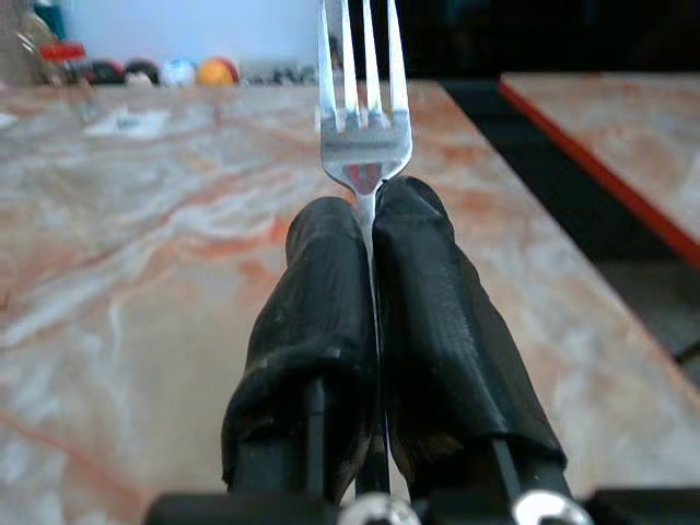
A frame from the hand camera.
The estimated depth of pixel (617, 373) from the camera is 24.0cm.
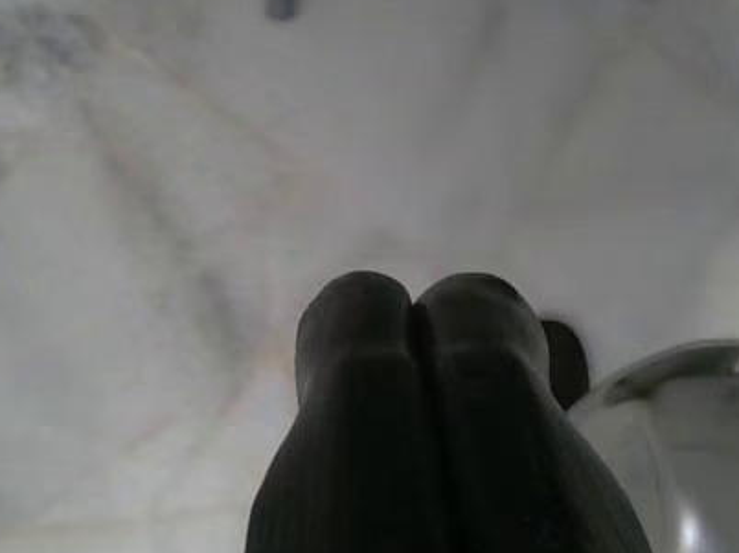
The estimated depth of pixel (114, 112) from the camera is 68.6cm.
